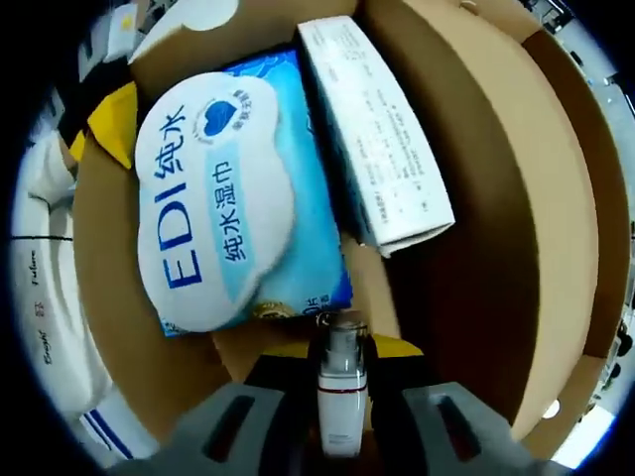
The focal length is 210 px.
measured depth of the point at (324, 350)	10 cm
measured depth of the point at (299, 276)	7 cm
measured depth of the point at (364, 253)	12 cm
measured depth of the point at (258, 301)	7 cm
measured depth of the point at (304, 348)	9 cm
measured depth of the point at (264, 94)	6 cm
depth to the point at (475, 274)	6 cm
